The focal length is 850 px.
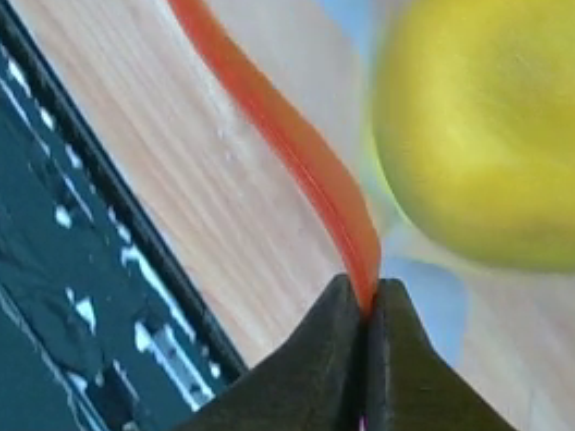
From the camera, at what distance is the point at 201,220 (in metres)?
0.365

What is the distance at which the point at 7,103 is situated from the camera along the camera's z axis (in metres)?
0.377

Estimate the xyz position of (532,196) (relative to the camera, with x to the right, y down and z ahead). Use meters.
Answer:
(0.047, -0.004, 0.159)

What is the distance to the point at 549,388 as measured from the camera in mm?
342

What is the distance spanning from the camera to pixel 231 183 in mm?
358

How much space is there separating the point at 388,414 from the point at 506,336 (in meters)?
0.271

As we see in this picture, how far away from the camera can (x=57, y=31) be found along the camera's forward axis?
36.4cm

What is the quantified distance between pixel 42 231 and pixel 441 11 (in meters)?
0.263

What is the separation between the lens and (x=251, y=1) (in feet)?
1.122

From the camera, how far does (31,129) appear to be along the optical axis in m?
0.376

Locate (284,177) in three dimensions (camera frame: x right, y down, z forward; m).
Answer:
(0.000, -0.016, 0.352)

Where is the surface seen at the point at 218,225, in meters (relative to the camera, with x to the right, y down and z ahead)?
(-0.028, 0.004, 0.363)

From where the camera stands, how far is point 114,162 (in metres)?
0.369

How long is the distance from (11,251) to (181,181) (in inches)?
3.30

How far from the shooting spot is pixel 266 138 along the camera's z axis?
0.351 m
